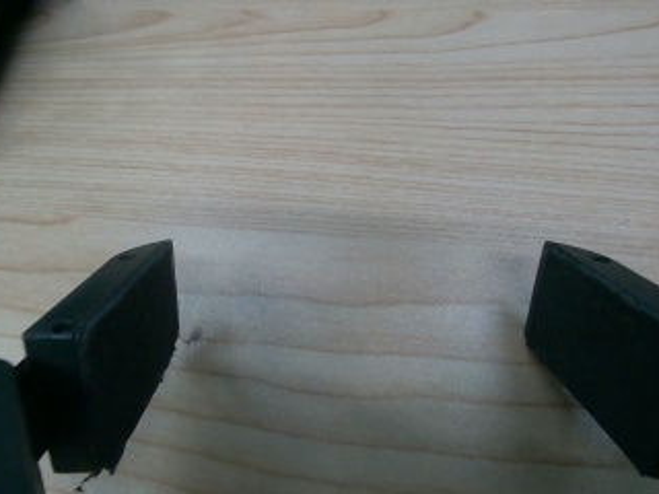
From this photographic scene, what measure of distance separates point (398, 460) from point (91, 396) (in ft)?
0.201

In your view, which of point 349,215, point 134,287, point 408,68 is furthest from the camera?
point 408,68

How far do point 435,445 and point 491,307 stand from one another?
3.4cm

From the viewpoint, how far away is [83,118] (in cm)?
14.5

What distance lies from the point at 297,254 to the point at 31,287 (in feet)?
0.235

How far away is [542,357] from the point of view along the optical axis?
0.322 feet

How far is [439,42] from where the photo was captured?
0.154 meters

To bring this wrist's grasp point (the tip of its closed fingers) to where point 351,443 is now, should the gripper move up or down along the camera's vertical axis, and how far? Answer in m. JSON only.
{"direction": "down", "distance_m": 0.035}

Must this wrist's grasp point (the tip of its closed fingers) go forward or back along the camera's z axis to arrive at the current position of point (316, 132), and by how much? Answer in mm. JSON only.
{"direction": "forward", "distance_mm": 24}

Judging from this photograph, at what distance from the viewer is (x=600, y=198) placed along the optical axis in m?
0.120

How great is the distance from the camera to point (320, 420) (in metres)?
0.097

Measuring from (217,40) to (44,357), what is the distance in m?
0.136

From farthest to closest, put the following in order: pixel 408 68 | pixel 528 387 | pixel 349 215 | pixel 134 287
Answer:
1. pixel 408 68
2. pixel 349 215
3. pixel 528 387
4. pixel 134 287

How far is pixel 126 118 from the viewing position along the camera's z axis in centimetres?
14.4

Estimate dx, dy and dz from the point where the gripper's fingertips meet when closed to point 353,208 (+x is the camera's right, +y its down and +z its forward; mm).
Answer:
(3, -17, 10)

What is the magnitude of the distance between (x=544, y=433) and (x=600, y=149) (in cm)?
8.1

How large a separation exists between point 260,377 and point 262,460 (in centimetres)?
1.7

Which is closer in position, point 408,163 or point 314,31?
point 408,163

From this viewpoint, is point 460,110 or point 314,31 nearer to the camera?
point 460,110

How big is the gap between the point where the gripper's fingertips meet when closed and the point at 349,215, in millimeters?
17

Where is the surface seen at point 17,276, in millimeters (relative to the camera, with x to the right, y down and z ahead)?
(-85, 8, 117)

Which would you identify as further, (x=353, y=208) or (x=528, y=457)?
(x=353, y=208)

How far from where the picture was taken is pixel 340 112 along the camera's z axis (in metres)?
0.140

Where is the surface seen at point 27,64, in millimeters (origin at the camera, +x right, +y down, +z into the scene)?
(-112, -68, 160)

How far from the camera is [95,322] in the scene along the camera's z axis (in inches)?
2.42

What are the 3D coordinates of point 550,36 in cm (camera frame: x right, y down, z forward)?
(7.4, -7.0, 15.2)

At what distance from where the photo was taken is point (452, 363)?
0.333 feet
